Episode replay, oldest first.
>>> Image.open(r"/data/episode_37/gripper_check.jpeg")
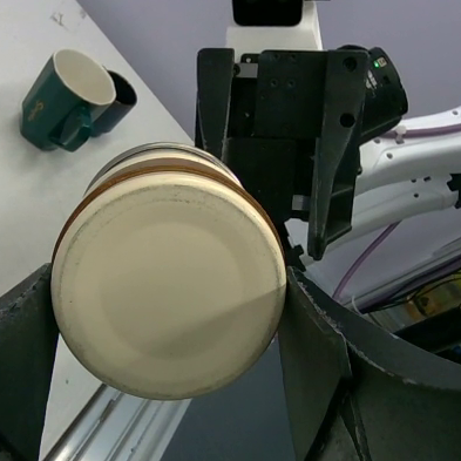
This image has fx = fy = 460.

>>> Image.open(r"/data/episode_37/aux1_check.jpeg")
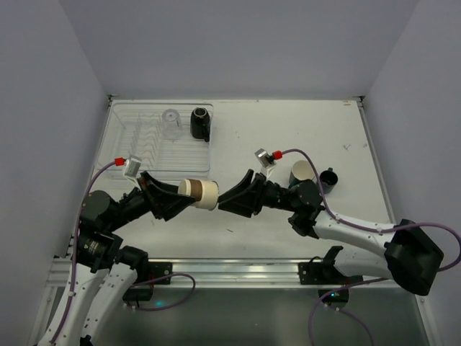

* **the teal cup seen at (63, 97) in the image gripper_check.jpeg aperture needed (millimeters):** 82
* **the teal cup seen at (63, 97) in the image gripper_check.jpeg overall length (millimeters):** 128
